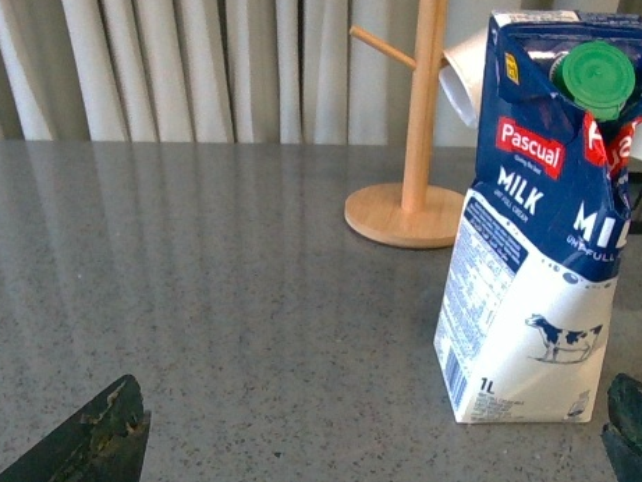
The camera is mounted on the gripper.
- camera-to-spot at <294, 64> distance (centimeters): 68.6
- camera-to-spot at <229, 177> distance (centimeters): 62.4
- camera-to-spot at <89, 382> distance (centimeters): 32.0
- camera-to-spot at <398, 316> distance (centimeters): 38.8
